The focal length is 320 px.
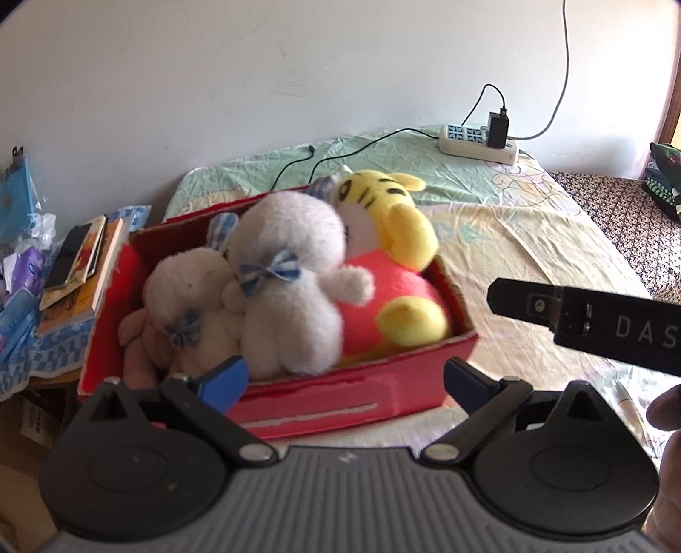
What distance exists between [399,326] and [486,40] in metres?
0.715

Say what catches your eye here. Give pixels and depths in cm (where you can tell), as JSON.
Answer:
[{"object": "phone", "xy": [69, 254]}, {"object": "red cardboard box", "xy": [340, 404], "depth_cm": 21.1}, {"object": "smaller cream plush", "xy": [191, 297], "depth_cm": 20.1}, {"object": "white power strip", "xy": [481, 142], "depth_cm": 54.5}, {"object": "blue checked bow", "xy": [286, 266], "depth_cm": 18.1}, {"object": "pink shirt", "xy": [391, 255], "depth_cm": 21.6}]

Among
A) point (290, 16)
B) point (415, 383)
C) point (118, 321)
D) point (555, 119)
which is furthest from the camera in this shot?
point (555, 119)

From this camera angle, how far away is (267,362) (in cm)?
17.4

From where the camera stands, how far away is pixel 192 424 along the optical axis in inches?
2.68

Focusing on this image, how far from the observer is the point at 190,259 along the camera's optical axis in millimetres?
208

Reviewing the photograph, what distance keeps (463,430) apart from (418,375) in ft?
0.444

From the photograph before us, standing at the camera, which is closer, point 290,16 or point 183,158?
point 290,16

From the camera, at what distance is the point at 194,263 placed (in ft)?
0.680

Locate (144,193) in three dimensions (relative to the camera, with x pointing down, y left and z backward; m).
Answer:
(-0.217, 0.497, -0.626)

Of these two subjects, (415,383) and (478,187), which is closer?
(415,383)

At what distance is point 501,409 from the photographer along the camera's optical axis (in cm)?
7.5

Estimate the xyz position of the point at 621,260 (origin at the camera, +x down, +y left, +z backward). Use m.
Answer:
(-0.038, -0.434, -0.369)

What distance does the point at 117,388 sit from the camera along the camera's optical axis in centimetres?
7.3

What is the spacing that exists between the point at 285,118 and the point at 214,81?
0.174 meters

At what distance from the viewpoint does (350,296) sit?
0.183 meters

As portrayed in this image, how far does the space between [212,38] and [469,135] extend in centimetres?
55.1

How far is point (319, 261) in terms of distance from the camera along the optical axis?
0.189 meters
